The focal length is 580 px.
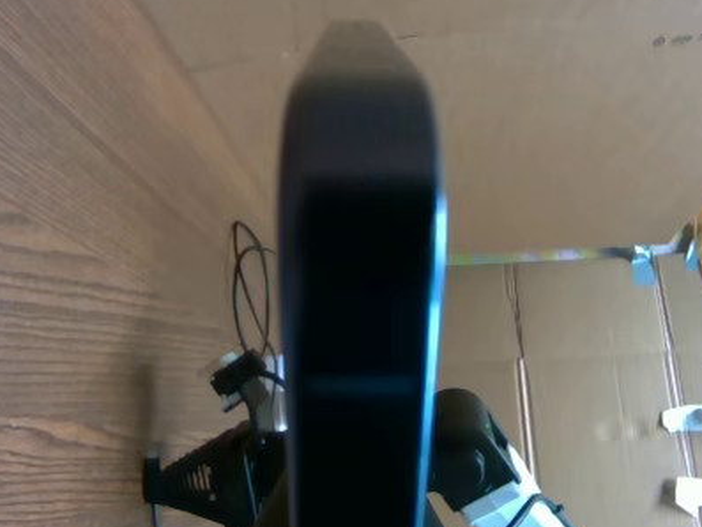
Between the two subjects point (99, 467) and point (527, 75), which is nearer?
point (99, 467)

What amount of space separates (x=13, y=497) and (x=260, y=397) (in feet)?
0.597

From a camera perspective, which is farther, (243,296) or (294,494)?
(243,296)

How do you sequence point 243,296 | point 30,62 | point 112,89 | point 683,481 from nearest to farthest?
1. point 30,62
2. point 112,89
3. point 243,296
4. point 683,481

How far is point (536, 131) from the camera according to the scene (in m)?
0.804

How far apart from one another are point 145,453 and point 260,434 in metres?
0.111

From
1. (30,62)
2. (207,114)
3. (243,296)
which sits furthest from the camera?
(243,296)

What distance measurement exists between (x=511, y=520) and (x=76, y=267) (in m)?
0.361

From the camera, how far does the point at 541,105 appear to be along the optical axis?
0.745 meters

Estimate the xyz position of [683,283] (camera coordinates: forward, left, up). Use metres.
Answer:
(1.214, -0.714, -0.044)

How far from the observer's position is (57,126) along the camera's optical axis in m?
0.392

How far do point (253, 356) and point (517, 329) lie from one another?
87.6 centimetres

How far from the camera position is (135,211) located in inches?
19.40

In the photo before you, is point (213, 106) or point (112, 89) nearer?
point (112, 89)

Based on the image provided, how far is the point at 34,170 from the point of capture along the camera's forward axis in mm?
365

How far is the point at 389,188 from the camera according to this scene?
1.91 inches

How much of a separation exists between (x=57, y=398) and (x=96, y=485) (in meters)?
0.078

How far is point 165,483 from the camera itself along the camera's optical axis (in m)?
0.462

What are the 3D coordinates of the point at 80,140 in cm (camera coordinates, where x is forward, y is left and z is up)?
(41.7, 19.4, 8.8)

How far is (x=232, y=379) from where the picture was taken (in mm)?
454

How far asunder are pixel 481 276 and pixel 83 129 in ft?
3.233

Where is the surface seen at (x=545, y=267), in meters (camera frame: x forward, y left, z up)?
(1.261, -0.430, -0.010)

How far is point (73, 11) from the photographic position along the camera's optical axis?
420 millimetres
